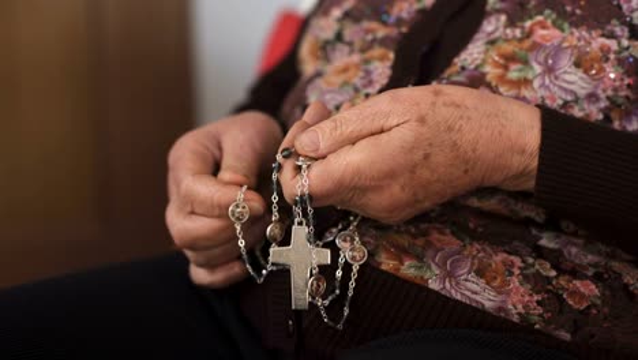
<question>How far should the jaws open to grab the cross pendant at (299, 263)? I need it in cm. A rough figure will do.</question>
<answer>Somewhere near 3 centimeters.</answer>
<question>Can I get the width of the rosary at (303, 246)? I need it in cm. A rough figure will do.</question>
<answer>About 7 centimeters across.</answer>
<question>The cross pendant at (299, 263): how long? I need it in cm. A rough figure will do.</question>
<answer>5 centimeters end to end.</answer>
